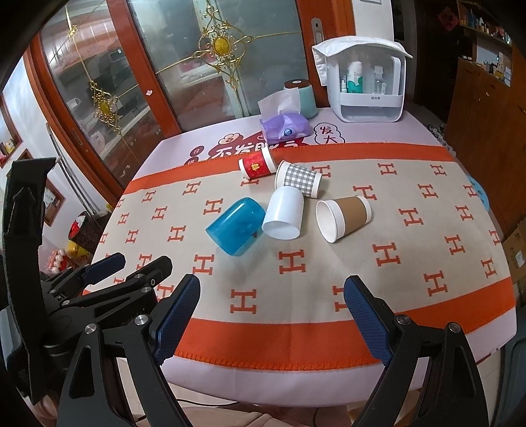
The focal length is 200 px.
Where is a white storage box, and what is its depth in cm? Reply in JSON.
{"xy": [373, 110], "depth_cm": 55.0}
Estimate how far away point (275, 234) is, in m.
0.38
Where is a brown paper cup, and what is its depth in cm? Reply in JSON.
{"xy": [338, 217], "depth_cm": 31.4}
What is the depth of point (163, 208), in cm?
51.3
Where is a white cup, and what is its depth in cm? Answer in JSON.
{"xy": [282, 223], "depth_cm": 34.3}
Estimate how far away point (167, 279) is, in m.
0.38
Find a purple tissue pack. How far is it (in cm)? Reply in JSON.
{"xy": [285, 126], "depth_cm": 54.6}
